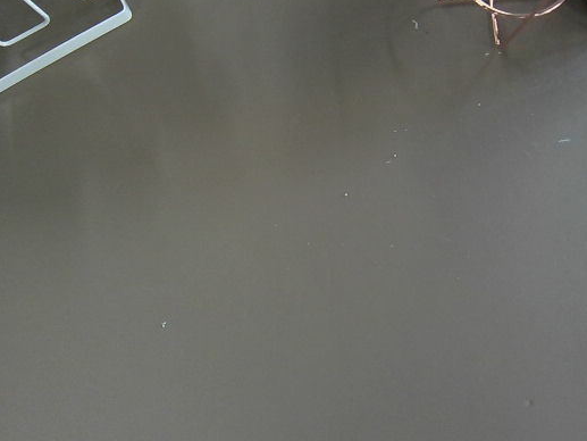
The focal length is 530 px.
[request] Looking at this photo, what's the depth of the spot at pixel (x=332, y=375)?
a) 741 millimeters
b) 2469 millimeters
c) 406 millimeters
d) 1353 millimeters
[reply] c) 406 millimeters
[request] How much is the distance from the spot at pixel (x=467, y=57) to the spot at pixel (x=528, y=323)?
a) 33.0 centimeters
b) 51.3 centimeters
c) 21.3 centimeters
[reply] c) 21.3 centimeters
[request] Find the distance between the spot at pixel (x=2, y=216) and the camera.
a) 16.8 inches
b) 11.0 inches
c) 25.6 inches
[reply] a) 16.8 inches
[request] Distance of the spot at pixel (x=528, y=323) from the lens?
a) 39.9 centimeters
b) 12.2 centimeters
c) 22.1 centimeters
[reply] a) 39.9 centimeters
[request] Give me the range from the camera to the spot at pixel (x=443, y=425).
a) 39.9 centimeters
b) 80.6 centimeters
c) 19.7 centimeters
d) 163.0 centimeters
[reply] a) 39.9 centimeters
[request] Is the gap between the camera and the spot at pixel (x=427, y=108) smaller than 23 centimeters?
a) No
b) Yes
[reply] a) No
